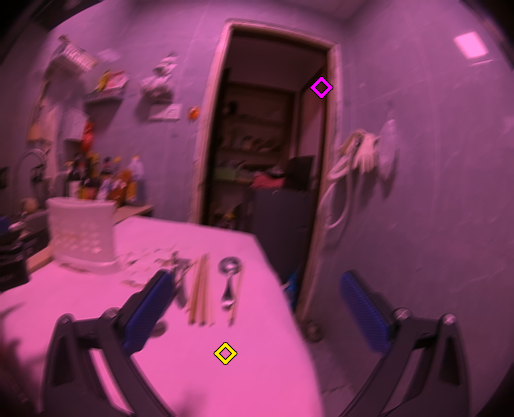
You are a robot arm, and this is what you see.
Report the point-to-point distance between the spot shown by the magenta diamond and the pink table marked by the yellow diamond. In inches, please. I get 75.5 inches.
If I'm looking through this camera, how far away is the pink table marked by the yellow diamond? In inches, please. Looks like 7.1 inches.
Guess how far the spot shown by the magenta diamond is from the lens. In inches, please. 56.8 inches or so.
